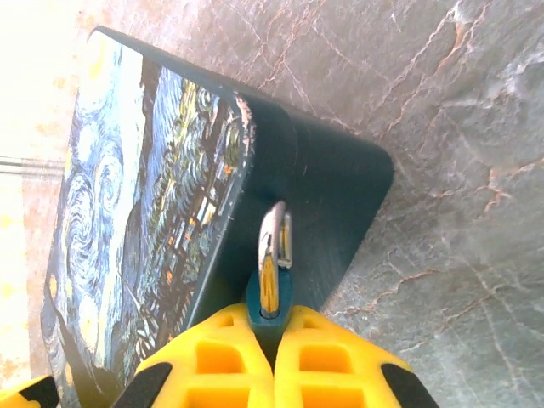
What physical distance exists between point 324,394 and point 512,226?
0.08 m

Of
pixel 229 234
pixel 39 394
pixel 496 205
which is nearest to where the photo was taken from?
pixel 229 234

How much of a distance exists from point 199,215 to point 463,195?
0.09 metres

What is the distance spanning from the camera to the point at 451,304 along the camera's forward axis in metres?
0.11

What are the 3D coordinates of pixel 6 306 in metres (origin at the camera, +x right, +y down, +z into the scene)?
(-0.512, 0.200, 0.627)

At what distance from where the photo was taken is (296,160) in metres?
0.08

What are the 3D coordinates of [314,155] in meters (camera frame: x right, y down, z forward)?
(0.010, -0.012, 0.086)

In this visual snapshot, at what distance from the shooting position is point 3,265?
64.8 centimetres

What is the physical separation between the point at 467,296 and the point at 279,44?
5.57 inches

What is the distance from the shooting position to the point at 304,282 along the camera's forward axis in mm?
116

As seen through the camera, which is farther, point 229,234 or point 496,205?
point 496,205

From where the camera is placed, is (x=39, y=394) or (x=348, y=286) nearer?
(x=348, y=286)

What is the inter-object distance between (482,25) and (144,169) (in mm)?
118

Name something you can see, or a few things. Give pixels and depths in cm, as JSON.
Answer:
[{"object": "key", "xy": [272, 271], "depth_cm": 7.4}]

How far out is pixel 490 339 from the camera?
102mm

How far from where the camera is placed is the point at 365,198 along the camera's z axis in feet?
0.38

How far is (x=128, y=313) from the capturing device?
11.1 centimetres

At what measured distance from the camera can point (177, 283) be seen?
90mm
